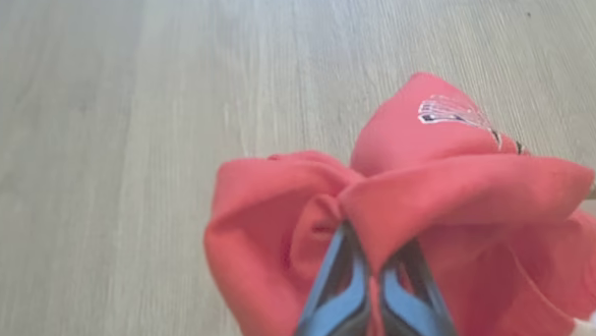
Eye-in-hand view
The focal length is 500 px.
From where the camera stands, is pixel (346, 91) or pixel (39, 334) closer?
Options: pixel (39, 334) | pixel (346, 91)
pixel (39, 334)
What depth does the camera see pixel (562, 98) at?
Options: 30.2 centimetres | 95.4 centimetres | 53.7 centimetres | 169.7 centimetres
53.7 centimetres
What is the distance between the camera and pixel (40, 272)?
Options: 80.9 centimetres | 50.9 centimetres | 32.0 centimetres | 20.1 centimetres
50.9 centimetres
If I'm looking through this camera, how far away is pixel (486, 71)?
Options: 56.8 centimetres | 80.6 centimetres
56.8 centimetres
